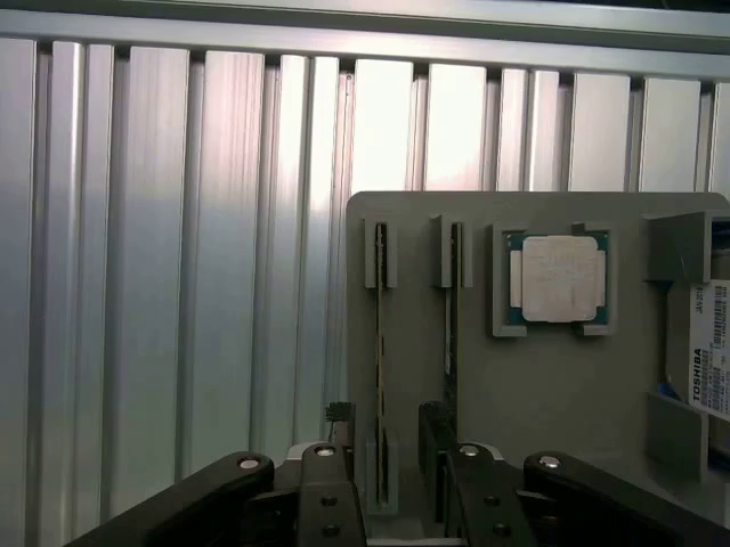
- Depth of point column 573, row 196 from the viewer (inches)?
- approximately 9.4 inches
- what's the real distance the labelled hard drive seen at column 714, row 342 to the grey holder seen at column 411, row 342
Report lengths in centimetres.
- approximately 13.9 centimetres
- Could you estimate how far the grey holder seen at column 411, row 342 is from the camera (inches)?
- approximately 9.2 inches
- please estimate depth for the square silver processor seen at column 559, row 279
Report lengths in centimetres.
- approximately 22.4 centimetres
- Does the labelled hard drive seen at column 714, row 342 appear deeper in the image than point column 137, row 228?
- no
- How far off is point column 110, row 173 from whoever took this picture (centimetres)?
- approximately 24.0 centimetres
